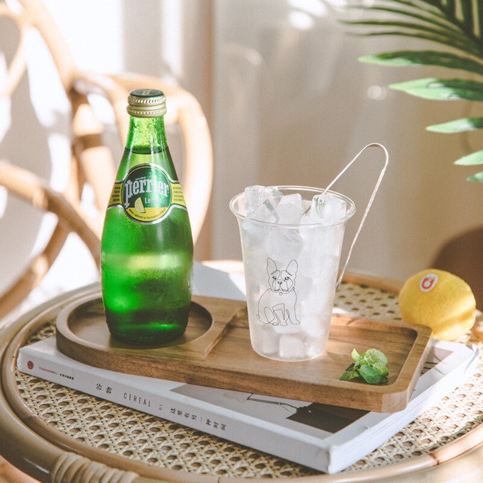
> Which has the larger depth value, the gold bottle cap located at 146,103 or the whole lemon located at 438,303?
the whole lemon
